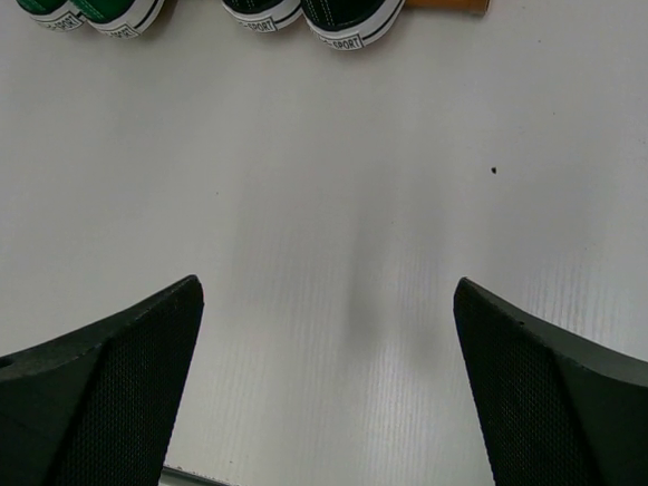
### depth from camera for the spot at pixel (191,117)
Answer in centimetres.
36.4 centimeters, roughly.

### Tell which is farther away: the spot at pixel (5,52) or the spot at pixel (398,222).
That's the spot at pixel (5,52).

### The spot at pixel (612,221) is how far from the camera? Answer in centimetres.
It's about 26.6 centimeters away.

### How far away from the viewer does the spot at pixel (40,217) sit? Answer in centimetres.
Roughly 39.7 centimeters from the viewpoint.

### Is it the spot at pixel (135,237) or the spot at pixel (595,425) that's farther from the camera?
The farther one is the spot at pixel (135,237).

